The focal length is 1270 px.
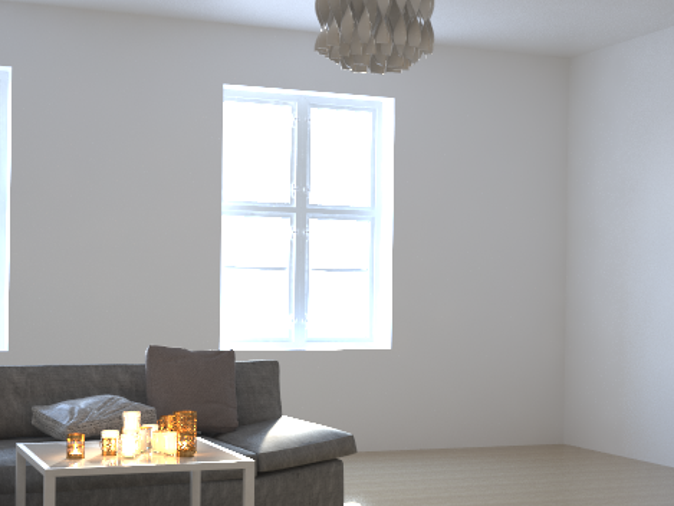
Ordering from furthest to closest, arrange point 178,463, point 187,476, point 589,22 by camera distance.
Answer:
1. point 589,22
2. point 187,476
3. point 178,463

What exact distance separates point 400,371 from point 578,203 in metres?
1.77

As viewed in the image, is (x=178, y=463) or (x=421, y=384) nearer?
(x=178, y=463)

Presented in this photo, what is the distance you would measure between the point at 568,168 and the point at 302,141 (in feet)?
6.47

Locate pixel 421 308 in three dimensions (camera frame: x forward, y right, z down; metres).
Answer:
(8.75, 0.59, 0.38)

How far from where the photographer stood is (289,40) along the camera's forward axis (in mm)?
8451

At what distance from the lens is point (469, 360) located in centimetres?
887

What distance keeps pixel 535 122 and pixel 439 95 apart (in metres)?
0.78

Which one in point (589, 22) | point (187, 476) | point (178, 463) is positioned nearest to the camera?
point (178, 463)

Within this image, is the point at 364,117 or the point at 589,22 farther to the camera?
the point at 364,117

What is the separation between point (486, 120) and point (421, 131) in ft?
1.68

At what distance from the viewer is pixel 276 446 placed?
202 inches

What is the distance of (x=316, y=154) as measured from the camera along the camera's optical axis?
877 cm

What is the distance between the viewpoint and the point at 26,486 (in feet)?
15.5

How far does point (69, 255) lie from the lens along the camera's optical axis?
7903mm

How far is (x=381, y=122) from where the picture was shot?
889cm

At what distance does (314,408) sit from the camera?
8.44m

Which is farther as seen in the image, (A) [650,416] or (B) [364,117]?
(B) [364,117]

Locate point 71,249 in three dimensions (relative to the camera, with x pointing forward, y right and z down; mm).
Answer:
(7913, -1626, -20)

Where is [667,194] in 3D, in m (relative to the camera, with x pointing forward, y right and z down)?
(8.03, 2.10, -0.37)

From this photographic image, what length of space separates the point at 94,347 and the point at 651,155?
3.75 metres

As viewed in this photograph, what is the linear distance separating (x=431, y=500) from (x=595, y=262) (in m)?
2.89

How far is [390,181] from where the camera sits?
8.74 metres
